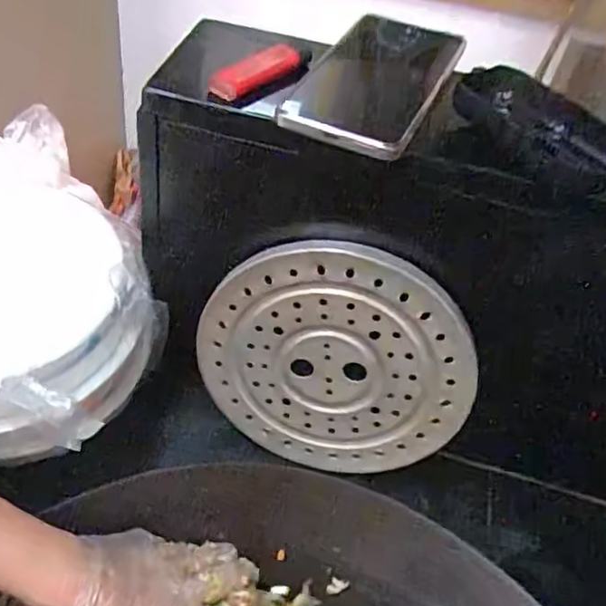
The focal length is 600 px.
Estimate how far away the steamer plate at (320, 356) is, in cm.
46.2
